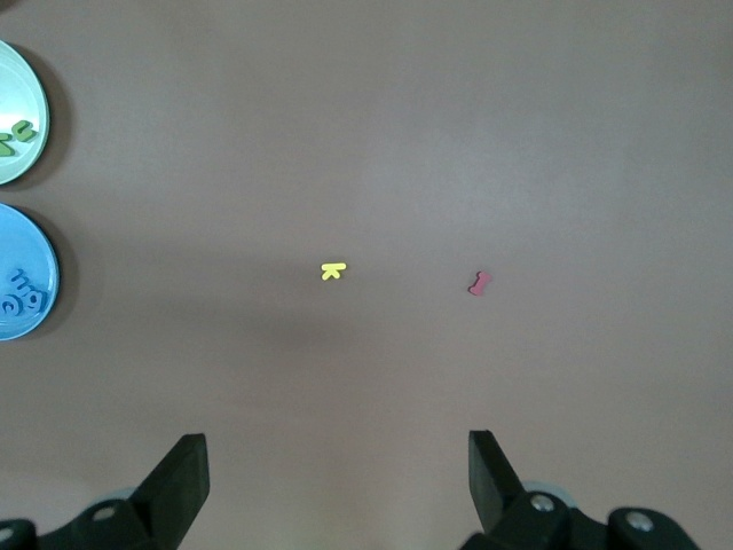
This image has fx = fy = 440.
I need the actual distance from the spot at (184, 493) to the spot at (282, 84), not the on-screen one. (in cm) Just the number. 55.6
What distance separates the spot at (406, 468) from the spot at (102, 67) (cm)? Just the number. 70.0
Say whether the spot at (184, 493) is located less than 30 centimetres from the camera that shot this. Yes.
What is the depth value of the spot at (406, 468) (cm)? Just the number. 64.8
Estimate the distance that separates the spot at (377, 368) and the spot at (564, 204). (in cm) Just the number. 33.7
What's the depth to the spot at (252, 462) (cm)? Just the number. 65.9
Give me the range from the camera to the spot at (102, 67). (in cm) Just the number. 59.0
